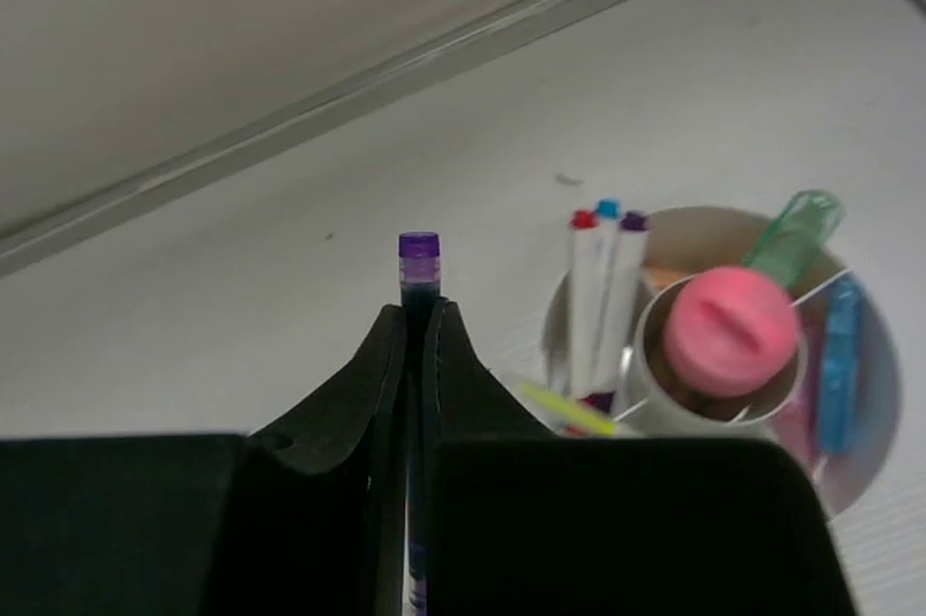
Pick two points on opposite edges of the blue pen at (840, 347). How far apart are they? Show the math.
Physical size ≈ 7.3 cm
Edges: (833, 453), (845, 275)
Apparent size = √((845 − 833)² + (453 − 275)²) = 178 px
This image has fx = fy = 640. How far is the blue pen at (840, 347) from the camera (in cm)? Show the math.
Depth = focal length × physical size ÷ apparent size = 640 × 7.3 ÷ 178 = 26.2 cm
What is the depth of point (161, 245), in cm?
47.5
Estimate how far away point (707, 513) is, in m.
0.031
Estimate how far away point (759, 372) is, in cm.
21.8
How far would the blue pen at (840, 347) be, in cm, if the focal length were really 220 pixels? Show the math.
Depth = focal length × physical size ÷ apparent size = 220 × 7.3 ÷ 178 = 9.0 cm
